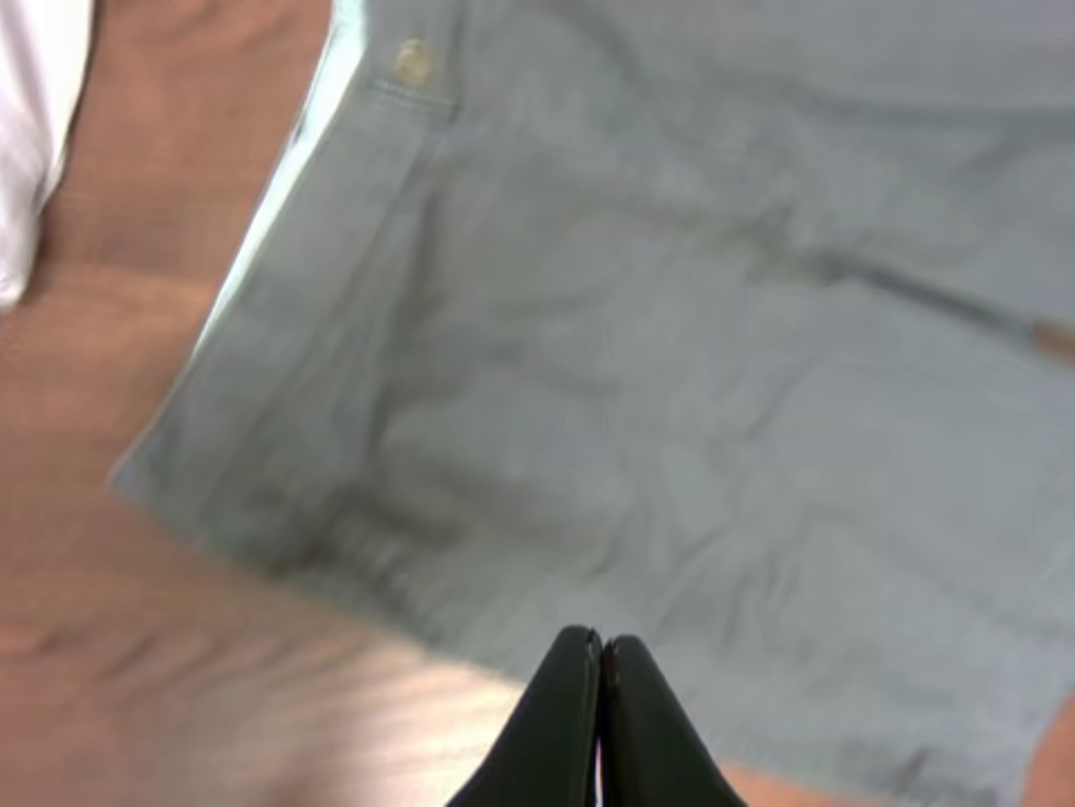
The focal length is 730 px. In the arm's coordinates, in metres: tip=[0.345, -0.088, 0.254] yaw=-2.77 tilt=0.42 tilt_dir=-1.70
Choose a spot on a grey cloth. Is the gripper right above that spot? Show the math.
Grey cloth: pixel (540, 413)
Going straight down, the gripper lands at: (487, 426)
Offset right in the image ≈ 0.025 m
Offset up in the image ≈ 0.006 m
Image right, in the arm's axes = (cos(yaw), sin(yaw)) = (cos(-2.77), sin(-2.77)) = (-0.932, -0.363)
Image up, in the arm's axes = (-sin(yaw), cos(yaw)) = (0.363, -0.932)
Move = offset right * image right + offset up * image up = 0.025 * (-0.932, -0.363) + 0.006 * (0.363, -0.932) = (-0.021, -0.015) m
New position = tip + move = (0.345, -0.088) + (-0.021, -0.015) = (0.324, -0.103) m
Length of the move = sqrt((-0.021)^2 + (-0.015)^2) = 0.026 m
Lined up (within 0.02 m)? 0.026 >= 0.02, so no
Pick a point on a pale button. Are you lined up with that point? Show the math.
Pale button: pixel (410, 63)
Going straight down, the gripper lands at: (487, 426)
Offset right in the image ≈ -0.034 m
Offset up in the image ≈ 0.166 m
Image right, in the arm's axes = (cos(yaw), sin(yaw)) = (cos(-2.77), sin(-2.77)) = (-0.932, -0.363)
Image up, in the arm's axes = (-sin(yaw), cos(yaw)) = (0.363, -0.932)
Move = offset right * image right + offset up * image up = -0.034 * (-0.932, -0.363) + 0.166 * (0.363, -0.932) = (0.092, -0.142) m
New position = tip + move = (0.345, -0.088) + (0.092, -0.142) = (0.437, -0.230) m
Length of the move = sqrt(0.092^2 + (-0.142)^2) = 0.169 m
Lined up (within 0.02 m)? 0.169 >= 0.02, so no
